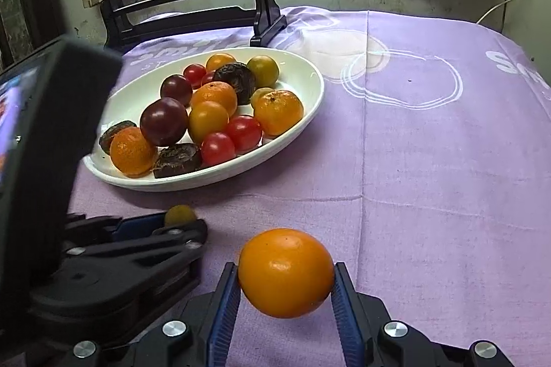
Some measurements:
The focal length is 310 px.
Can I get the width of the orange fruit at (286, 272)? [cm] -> 3.6 centimeters
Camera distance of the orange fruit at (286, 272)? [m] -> 0.105 meters
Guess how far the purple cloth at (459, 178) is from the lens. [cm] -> 21.4 centimeters
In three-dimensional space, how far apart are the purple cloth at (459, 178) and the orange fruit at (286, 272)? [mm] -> 179 millimeters
